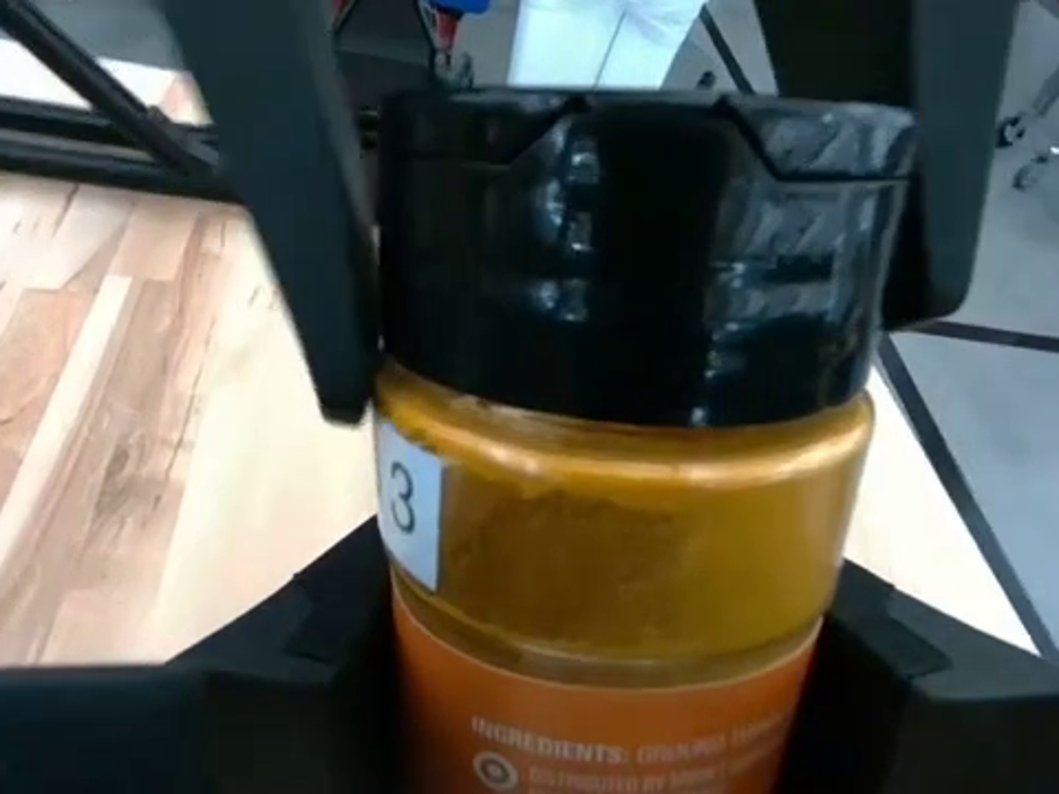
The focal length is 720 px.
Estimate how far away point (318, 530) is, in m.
0.408
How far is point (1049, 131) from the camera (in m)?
2.878
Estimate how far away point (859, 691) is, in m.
0.065
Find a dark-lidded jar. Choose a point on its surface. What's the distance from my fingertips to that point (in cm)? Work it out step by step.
Where the fingertips would meet: pixel (573, 524), depth ≈ 10.9 cm
Dark-lidded jar: pixel (636, 239), depth ≈ 5.0 cm
Forward = object depth - fingertip depth = 5.0 - 10.9 = -5.9 cm
Right of the fingertips ≈ -0.1 cm
Down from the fingertips ≈ -3.0 cm
Distance = √(forward² + right² + down²) = √((-5.9)² + (-0.1)² + (-3.0)²) = 6.6 cm
